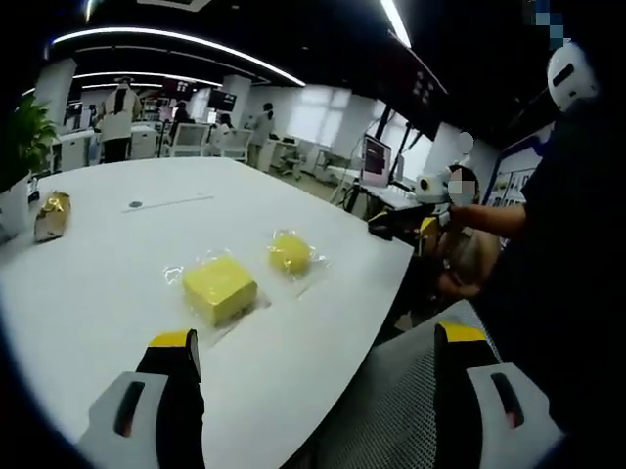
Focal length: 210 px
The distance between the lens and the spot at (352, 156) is 453.4 cm.
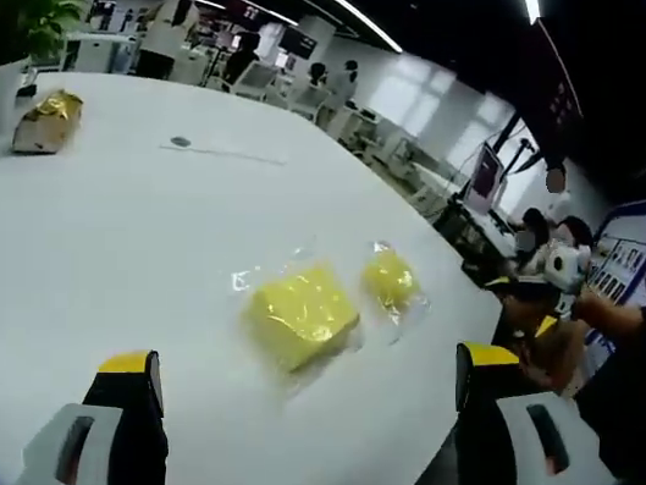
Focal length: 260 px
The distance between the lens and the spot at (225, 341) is 19.7 cm.
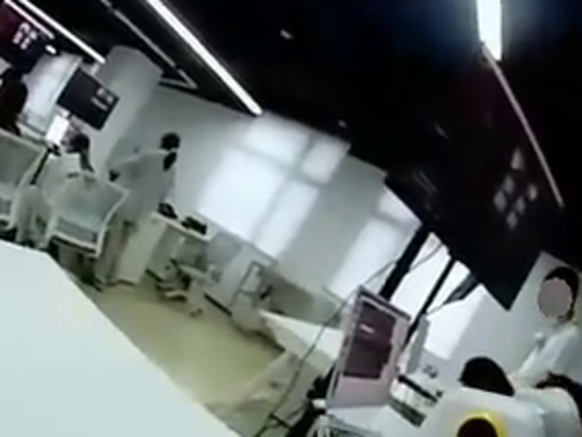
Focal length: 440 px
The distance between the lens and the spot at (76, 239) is 290.5 cm.
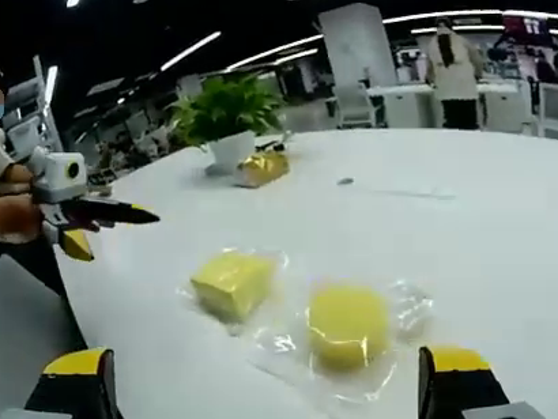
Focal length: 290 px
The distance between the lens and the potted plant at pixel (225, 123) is 85.6 cm.
